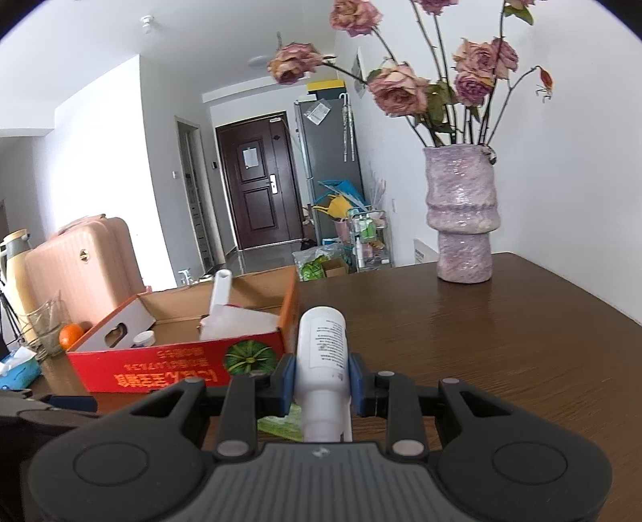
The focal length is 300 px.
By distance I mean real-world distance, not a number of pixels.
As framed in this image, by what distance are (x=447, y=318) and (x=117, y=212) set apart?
314.2 cm

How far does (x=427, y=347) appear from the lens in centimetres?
34.2

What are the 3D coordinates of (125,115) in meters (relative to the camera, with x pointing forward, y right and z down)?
(2.088, -1.933, -1.718)

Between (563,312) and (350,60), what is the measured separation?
261.9 cm

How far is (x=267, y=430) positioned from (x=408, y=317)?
264 millimetres

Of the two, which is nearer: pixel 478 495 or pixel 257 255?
pixel 478 495

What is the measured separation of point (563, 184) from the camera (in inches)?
15.23

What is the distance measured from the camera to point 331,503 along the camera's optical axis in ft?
0.136

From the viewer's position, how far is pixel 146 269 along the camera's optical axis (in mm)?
2675

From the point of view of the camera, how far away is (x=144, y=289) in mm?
627

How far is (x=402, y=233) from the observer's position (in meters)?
1.724

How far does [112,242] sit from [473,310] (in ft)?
2.253

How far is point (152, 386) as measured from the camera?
31.7cm

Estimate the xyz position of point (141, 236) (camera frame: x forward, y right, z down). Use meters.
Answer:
(2.547, -1.794, -0.533)

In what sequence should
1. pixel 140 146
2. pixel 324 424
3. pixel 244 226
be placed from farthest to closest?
pixel 244 226 > pixel 140 146 > pixel 324 424

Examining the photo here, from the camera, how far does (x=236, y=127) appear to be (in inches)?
163.19

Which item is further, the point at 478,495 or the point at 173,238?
the point at 173,238

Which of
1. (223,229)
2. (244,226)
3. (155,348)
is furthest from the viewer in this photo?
(244,226)

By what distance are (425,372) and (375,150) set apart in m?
2.092

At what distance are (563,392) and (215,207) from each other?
174.68 inches

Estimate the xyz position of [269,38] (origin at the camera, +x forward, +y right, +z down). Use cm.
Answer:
(236.2, -57.2, -275.5)

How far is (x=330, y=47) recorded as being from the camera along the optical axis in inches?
105.87

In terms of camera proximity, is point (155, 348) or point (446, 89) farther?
point (446, 89)
